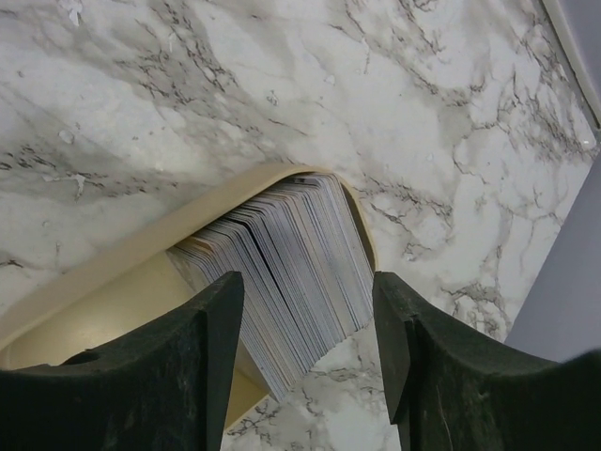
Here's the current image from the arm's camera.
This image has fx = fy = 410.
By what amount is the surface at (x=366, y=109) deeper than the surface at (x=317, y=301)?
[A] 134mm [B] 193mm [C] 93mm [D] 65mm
D
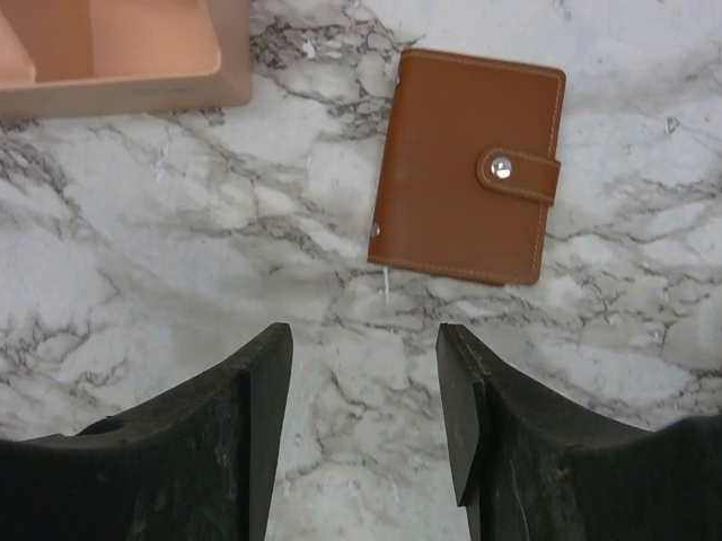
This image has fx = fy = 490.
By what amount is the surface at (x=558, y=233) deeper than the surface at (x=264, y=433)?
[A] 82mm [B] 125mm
B
